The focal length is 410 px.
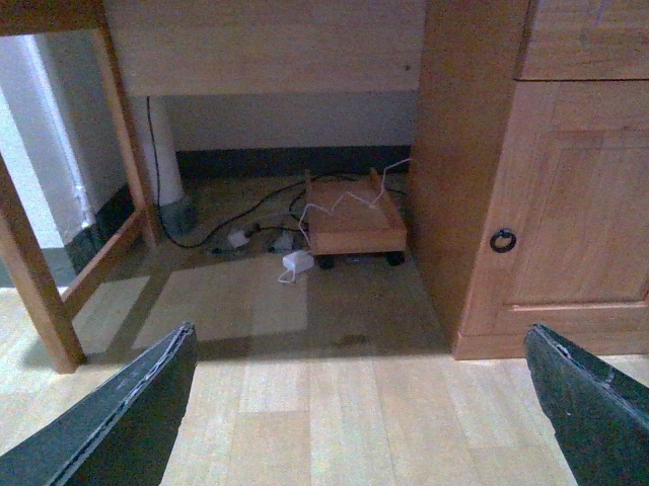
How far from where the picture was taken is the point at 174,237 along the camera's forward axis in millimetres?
1248

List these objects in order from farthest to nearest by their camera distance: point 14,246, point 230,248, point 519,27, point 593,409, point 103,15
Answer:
point 230,248 → point 103,15 → point 14,246 → point 519,27 → point 593,409

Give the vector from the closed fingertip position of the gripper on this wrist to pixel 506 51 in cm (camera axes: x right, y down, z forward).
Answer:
(24.1, -29.3, 44.9)

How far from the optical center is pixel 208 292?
3.293 feet

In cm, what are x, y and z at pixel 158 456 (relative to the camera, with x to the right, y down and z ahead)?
(-3.4, 4.3, 8.3)

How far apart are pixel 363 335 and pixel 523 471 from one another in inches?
14.66

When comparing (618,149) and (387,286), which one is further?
(387,286)

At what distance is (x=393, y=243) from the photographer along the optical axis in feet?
3.52

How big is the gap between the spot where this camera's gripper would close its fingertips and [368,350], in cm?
76.1

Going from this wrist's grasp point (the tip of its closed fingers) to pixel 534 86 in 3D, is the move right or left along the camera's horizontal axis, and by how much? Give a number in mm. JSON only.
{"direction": "right", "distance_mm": 274}

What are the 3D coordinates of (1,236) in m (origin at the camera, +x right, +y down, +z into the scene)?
(-0.516, -0.018, 0.639)

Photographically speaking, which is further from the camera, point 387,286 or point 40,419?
point 387,286

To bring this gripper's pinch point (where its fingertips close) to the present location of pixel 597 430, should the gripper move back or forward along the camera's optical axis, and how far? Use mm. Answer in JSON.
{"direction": "back", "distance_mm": 23}

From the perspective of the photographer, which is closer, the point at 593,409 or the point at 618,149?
the point at 593,409

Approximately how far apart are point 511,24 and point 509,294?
430 millimetres

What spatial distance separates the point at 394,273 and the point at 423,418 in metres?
0.43

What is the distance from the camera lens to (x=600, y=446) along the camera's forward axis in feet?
0.25

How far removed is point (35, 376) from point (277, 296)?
50.9 centimetres

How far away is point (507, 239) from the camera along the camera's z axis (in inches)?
26.04

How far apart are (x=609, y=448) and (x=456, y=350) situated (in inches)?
29.91

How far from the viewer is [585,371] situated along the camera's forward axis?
80mm

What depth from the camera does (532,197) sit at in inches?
24.56

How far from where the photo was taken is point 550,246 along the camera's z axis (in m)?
0.67

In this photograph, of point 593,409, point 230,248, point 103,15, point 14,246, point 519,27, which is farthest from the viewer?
point 230,248

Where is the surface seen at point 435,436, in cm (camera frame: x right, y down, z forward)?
(18.4, 31.4, 66.6)

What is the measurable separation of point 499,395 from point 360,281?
415 mm

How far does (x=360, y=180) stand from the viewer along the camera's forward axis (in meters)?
1.46
